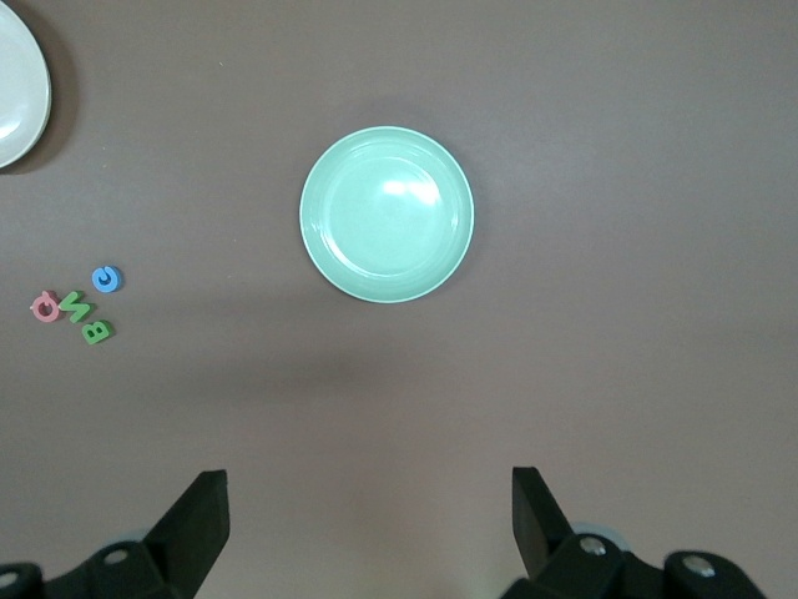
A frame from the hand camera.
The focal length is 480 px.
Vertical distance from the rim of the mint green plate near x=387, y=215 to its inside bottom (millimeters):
20 millimeters
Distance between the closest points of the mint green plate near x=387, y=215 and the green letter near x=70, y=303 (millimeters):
279 millimeters
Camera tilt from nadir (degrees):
9°
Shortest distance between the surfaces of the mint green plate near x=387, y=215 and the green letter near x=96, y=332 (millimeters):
266 millimeters
